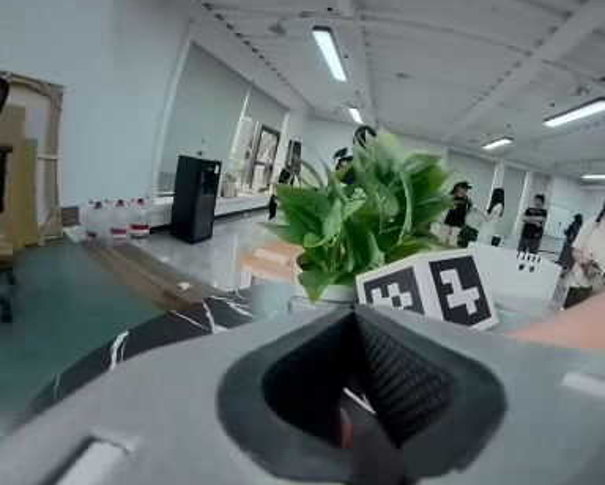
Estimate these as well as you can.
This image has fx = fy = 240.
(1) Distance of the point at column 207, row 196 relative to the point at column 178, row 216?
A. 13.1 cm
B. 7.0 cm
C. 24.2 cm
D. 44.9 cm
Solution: D
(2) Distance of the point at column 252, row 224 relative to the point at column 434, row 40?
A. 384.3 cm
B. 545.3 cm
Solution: A
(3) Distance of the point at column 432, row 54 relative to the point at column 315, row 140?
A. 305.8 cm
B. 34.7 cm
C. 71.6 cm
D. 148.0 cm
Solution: A
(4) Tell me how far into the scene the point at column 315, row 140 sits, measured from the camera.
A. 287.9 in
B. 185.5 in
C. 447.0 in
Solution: B
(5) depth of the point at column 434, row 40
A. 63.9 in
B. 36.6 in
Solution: A
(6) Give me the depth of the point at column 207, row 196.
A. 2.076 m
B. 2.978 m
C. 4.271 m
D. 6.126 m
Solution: B
